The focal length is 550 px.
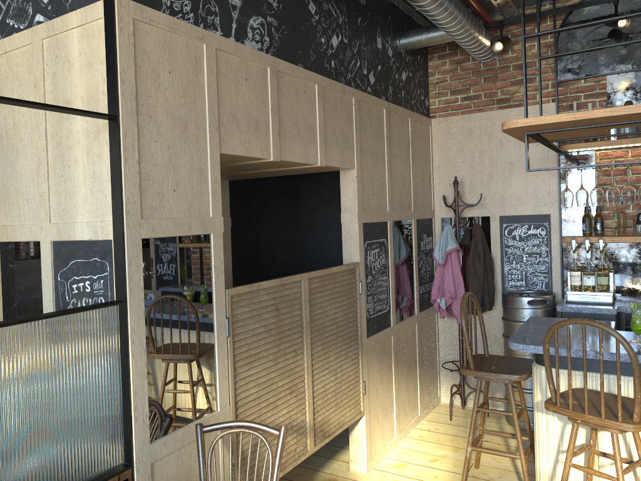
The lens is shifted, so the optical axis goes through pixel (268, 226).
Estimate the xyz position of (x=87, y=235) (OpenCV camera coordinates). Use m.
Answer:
(-0.69, 0.03, 2.11)

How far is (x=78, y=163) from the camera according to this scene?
2.14 metres

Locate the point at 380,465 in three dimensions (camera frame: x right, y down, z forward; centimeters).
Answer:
(77, 162, 374)

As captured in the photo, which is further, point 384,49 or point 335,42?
point 384,49

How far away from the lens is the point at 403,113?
4.31m

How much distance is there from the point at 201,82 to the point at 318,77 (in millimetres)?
1053

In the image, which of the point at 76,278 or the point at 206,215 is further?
the point at 206,215

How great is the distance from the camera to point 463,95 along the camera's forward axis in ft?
15.6

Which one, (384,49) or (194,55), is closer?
(194,55)

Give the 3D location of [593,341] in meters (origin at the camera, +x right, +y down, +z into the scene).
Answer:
(1.74, 0.62, 2.94)

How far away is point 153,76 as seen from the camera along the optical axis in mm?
2123

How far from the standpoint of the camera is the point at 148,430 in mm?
2049

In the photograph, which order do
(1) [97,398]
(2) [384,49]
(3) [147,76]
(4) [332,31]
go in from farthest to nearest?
(2) [384,49] → (4) [332,31] → (3) [147,76] → (1) [97,398]

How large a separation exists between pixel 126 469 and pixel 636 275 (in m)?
3.89

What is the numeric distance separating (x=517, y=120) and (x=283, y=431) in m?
2.01

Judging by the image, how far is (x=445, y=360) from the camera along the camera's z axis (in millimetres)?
4894

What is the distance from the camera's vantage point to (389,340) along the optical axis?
399cm

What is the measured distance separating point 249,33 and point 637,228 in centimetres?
318

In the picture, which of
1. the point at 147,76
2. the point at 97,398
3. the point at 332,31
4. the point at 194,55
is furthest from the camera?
the point at 332,31

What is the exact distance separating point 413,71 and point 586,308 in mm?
2256

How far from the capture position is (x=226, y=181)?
13.7 feet

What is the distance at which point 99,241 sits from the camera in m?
2.08

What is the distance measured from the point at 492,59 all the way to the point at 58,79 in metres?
3.69
